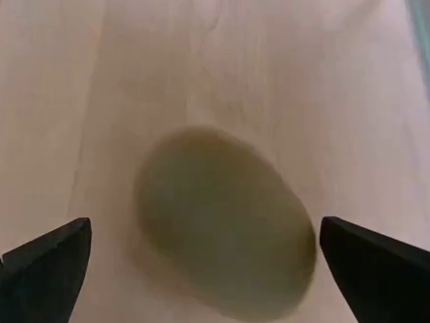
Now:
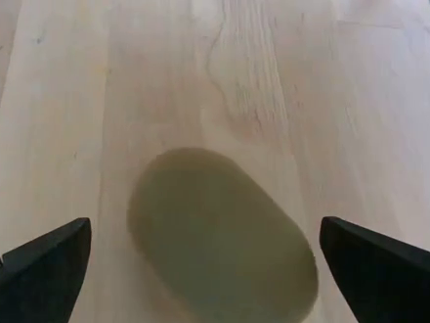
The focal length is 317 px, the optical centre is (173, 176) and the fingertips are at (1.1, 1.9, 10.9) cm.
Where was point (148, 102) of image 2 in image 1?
[137, 76]
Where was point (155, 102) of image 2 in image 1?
[145, 77]
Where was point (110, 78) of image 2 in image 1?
[102, 48]
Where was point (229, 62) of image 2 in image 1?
[221, 50]
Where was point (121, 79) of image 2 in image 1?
[113, 51]
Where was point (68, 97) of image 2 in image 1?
[56, 60]
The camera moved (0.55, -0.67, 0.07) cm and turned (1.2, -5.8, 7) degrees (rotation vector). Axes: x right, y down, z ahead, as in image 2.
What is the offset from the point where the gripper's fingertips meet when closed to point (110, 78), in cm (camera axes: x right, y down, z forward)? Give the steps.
In image 1: (102, 48)
Lens distortion: small
Without the rotation = (102, 48) rotated by (-1.2, 5.8, -7) degrees = (121, 65)
Parallax in y = 65 − 78 = -13 px
Pixels from centre = 65 − 176 = -111 px
Depth = (focal length × move down − pixels from centre × move ahead) / parallax = (317 × (-0.67) − (-111) × 0.07) / (-13) = (-212.39 − (-7.77)) / (-13) = -204.62 / (-13) = 15.7 cm
Right of the camera = (x − centre x) × depth / focal length = (110 − 173) × 15.7 / 317 = -3.1 cm
Down from the camera = (y − centre y) × depth / focal length = (78 − 176) × 15.7 / 317 = -4.9 cm
Offset = (right, down, depth) − fingertips = (-3.1, -4.9, 15.7) − (1.1, 1.9, 10.9) = (-4.2, -6.8, 4.8) cm
Would closing now pinch that exact spot? no
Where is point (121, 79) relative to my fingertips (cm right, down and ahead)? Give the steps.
In image 1: (113, 51)
Lens distortion: small
Without the rotation = (113, 51) rotated by (-1.2, 5.8, -7) degrees = (132, 67)
Parallax in y = 67 − 79 = -12 px
Pixels from centre = 67 − 176 = -109 px
Depth = (focal length × move down − pixels from centre × move ahead) / parallax = (317 × (-0.67) − (-109) × 0.07) / (-12) = (-212.39 − (-7.63)) / (-12) = -204.76 / (-12) = 17.1 cm
Right of the camera = (x − centre x) × depth / focal length = (121 − 173) × 17.1 / 317 = -2.8 cm
Down from the camera = (y − centre y) × depth / focal length = (79 − 176) × 17.1 / 317 = -5.2 cm
Offset = (right, down, depth) − fingertips = (-2.8, -5.2, 17.1) − (1.1, 1.9, 10.9) = (-3.9, -7.1, 6.2) cm
Would closing now pinch that exact spot? no
